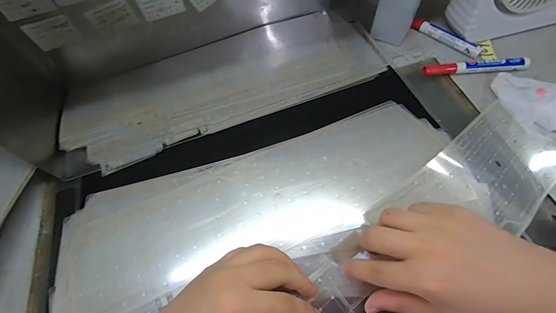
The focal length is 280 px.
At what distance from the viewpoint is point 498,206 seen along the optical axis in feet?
0.95

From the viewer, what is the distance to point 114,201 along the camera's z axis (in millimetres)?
308

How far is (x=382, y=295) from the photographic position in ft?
0.78

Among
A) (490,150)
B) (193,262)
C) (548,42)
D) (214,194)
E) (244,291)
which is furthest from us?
(548,42)

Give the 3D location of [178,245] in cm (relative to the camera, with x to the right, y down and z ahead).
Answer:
(-10.1, 9.1, 27.5)

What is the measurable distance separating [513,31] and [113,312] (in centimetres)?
65.2

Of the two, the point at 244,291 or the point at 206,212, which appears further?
the point at 206,212

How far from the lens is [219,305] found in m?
0.19

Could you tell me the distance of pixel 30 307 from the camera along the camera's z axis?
0.978 feet

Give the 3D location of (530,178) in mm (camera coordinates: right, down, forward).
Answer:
(295, 26, 328)

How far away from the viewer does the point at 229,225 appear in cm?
28.1

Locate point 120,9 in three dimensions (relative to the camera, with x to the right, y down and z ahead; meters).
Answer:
(-0.218, -0.203, 0.385)

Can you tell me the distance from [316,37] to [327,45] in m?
0.03

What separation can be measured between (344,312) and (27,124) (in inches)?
17.14

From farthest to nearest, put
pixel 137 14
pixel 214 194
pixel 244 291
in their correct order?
pixel 137 14, pixel 214 194, pixel 244 291

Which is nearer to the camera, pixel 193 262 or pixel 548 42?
pixel 193 262

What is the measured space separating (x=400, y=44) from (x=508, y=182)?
266 mm

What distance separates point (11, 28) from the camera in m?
0.37

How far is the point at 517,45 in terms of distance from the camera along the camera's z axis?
440 mm

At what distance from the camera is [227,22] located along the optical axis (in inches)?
18.11

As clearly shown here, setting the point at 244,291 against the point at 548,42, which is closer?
the point at 244,291

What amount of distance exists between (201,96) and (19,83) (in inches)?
9.25

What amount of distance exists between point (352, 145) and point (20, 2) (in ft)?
1.45
